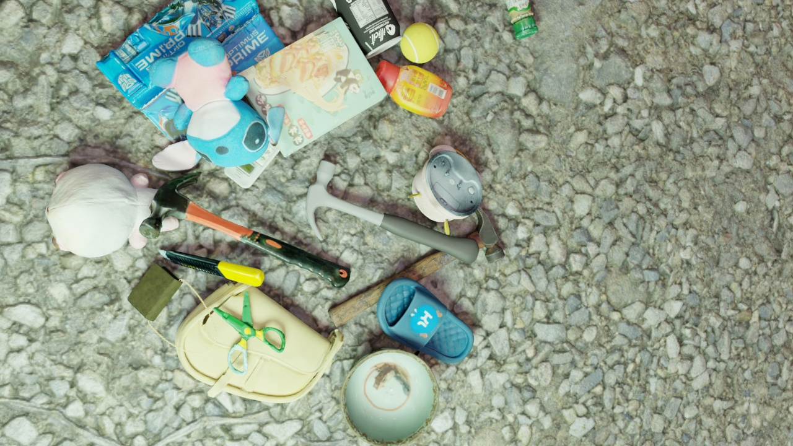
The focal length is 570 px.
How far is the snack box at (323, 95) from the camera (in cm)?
90.3
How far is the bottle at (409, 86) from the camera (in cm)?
96.6
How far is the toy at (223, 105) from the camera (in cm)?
83.3
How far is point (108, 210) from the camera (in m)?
0.788
